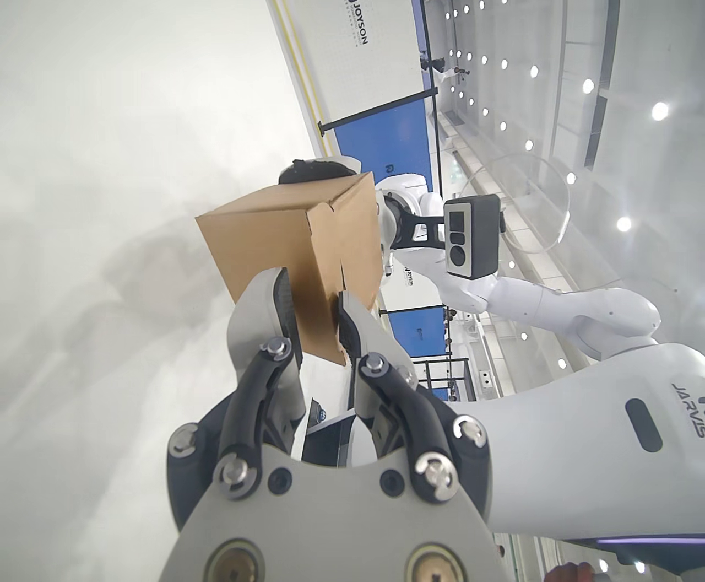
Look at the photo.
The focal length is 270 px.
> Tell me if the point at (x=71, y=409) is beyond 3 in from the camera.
yes
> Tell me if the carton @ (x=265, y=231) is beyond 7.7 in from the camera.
no
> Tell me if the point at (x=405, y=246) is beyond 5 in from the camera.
yes
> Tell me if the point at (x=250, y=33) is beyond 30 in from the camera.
no
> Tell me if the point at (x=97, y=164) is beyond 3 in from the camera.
yes
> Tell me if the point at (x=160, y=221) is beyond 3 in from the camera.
yes
